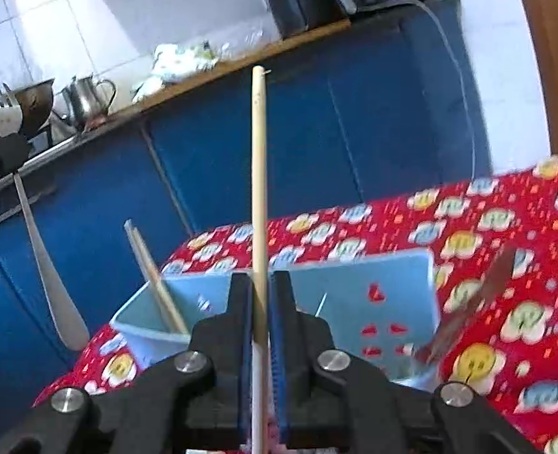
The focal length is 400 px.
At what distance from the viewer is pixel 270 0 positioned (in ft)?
3.962

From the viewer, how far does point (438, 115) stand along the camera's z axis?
1256 millimetres

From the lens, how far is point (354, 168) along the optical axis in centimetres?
107.1

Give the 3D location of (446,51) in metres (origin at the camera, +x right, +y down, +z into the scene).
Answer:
(0.607, -0.607, 1.237)

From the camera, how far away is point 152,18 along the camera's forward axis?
1.151m

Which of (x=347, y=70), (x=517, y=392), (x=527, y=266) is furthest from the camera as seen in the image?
(x=347, y=70)

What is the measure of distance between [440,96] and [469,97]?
20.9cm

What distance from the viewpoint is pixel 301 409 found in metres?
0.075

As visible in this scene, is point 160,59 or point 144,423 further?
point 160,59

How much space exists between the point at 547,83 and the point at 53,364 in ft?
5.489

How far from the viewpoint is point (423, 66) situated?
1173mm

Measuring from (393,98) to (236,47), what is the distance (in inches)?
20.87

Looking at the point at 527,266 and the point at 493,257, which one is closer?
the point at 527,266

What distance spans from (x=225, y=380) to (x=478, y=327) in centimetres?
24.2

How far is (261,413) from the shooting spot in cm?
11.5

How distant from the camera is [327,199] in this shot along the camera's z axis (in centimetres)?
103.4

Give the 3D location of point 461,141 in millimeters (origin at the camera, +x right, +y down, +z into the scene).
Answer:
(690, -302, 1366)

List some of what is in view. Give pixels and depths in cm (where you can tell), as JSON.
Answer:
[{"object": "metal fork", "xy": [21, 186]}, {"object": "wooden chopstick", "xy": [259, 180]}, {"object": "light blue organizer box", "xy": [392, 291], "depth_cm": 21.9}]
